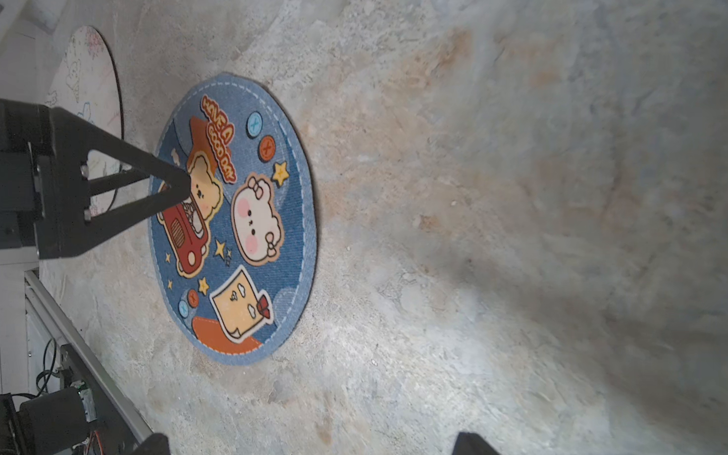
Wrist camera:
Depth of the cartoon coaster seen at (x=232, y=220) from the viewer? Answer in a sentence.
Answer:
In camera coordinates, the cartoon coaster seen at (x=232, y=220) has a depth of 8.4 in.
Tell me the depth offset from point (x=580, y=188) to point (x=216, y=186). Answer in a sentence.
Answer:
From the viewpoint, point (x=216, y=186) is farther than point (x=580, y=188) by approximately 3.8 in.
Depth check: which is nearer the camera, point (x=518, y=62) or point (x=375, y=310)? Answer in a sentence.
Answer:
In this photo, of point (x=518, y=62) and point (x=375, y=310), the one closer to the camera is point (x=518, y=62).
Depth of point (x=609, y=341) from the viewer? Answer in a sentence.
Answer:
Point (x=609, y=341) has a depth from the camera of 4.8 in.
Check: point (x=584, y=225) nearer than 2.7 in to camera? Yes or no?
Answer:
No.
